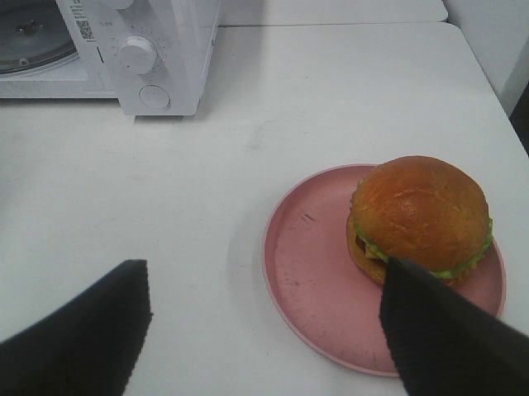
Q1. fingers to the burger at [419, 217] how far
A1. Distance is 0.215 m.

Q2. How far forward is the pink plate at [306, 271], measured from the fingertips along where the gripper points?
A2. I'd say 0.225 m.

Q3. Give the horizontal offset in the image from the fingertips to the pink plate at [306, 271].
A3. Looks like 0.043 m right.

